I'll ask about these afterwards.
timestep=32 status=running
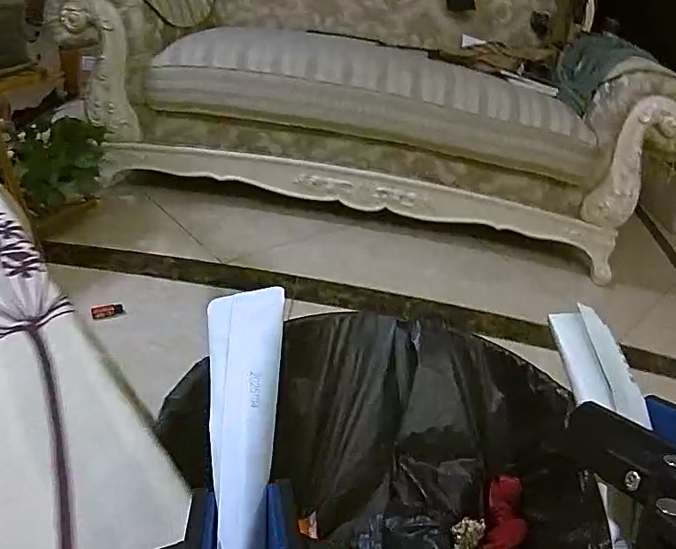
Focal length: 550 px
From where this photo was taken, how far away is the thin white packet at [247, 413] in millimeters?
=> 126 millimeters
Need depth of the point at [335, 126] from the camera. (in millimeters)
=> 1427 millimeters
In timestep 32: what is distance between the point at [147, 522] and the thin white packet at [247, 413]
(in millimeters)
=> 53 millimeters
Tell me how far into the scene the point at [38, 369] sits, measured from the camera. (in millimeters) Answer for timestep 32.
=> 181 millimeters
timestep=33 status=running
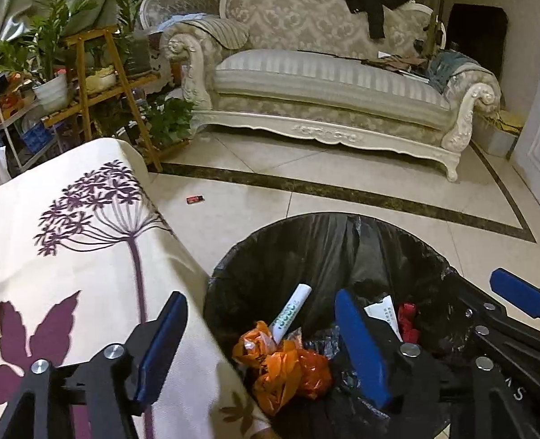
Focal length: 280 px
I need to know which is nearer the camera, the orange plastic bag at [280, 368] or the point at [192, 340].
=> the point at [192, 340]
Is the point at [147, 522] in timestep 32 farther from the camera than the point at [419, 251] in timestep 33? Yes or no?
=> no
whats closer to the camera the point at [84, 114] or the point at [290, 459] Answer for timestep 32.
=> the point at [290, 459]
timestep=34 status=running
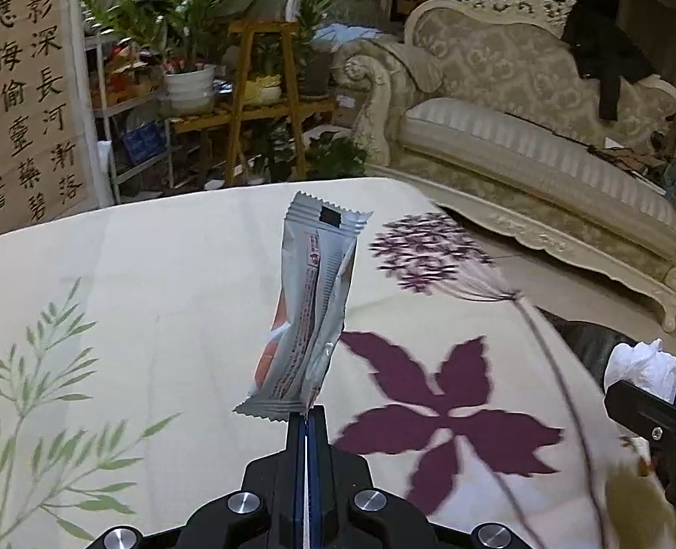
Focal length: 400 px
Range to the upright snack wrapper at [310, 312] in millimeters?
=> 111 millimeters
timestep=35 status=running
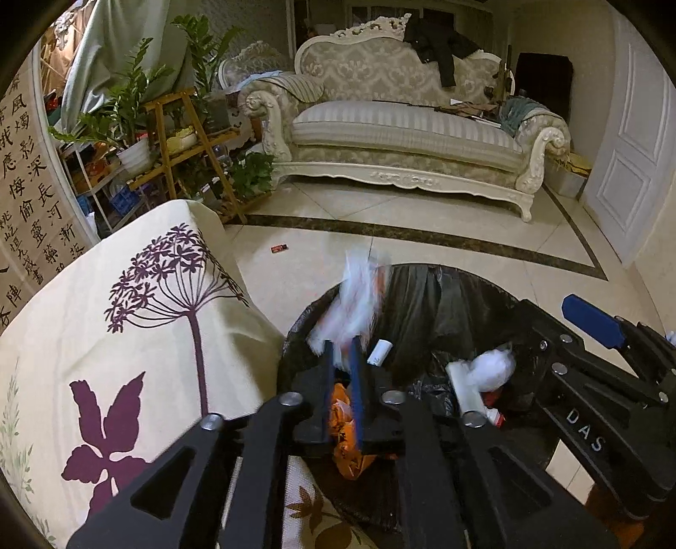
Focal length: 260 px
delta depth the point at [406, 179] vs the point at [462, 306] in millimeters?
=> 1041 millimeters
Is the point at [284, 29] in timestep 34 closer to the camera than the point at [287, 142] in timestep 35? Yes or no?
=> yes
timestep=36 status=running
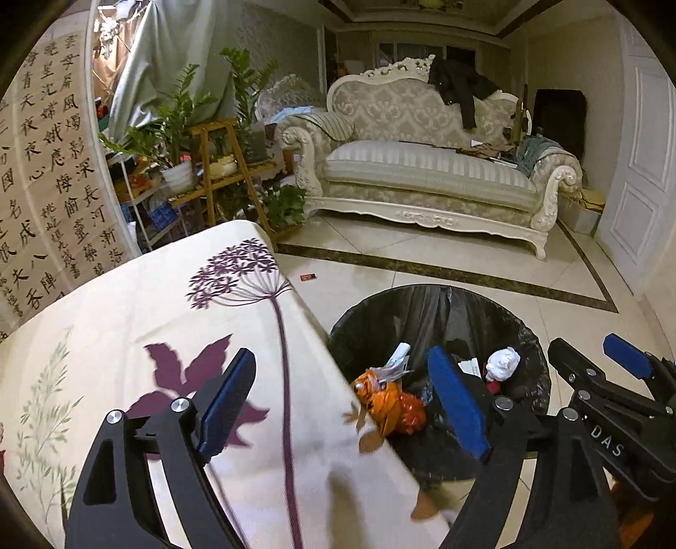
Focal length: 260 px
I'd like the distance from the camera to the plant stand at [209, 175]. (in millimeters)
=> 968 millimeters
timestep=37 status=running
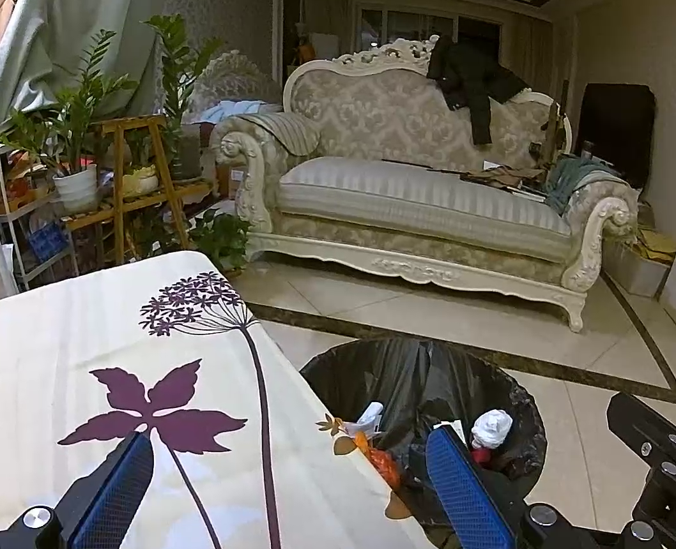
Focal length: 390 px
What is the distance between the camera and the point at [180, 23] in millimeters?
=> 1155 millimeters
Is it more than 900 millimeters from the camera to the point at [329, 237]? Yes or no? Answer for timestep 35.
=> yes
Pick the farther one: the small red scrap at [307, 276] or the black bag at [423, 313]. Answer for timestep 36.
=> the small red scrap
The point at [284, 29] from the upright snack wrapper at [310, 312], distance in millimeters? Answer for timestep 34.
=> 1164 millimeters
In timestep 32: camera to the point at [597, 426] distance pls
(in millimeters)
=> 140 millimeters
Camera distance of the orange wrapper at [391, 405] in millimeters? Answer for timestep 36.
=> 249 millimeters
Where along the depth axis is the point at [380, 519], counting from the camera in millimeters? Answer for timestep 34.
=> 67 millimeters
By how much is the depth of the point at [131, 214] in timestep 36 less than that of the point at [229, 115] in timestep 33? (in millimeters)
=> 510 millimeters
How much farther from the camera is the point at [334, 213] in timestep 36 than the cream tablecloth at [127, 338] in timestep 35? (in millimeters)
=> 1608 millimeters
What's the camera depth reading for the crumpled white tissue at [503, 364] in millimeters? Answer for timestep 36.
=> 276 millimeters
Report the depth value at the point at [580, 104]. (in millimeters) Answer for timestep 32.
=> 1485 millimeters
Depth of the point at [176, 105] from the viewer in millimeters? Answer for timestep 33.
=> 1272 millimeters
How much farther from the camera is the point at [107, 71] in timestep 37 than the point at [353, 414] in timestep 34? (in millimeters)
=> 991 millimeters
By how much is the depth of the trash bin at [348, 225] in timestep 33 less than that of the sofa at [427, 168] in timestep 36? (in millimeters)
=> 915 millimeters
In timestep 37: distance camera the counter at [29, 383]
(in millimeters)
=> 253 millimeters
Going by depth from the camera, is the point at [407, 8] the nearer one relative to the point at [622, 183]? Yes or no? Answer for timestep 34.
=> no
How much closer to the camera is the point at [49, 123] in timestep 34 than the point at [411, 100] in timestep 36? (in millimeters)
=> 829 millimeters
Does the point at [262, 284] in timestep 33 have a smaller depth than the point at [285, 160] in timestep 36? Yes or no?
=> yes
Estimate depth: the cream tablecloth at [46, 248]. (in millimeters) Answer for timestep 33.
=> 168 millimeters
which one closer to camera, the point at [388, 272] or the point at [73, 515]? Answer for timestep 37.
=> the point at [73, 515]
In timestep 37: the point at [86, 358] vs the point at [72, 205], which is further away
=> the point at [72, 205]
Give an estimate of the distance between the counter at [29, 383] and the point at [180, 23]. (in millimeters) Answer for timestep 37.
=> 1409 millimeters
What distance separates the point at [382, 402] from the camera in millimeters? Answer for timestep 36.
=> 246 millimeters
